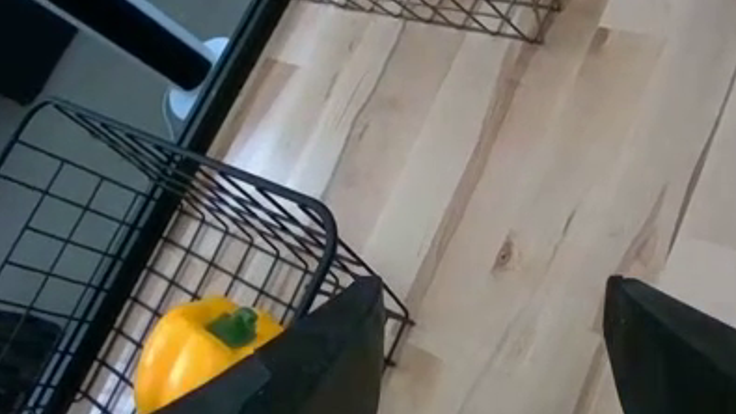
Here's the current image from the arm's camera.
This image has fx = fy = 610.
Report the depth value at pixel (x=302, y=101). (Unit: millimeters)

About 471 millimeters.

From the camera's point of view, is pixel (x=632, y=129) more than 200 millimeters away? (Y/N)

Y

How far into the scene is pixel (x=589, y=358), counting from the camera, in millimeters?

Maybe 295 millimeters.

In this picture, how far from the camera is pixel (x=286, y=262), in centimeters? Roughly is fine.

Somewhere near 42 centimeters.

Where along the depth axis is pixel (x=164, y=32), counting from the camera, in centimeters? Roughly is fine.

173 centimeters from the camera.

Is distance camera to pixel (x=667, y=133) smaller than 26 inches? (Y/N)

Y

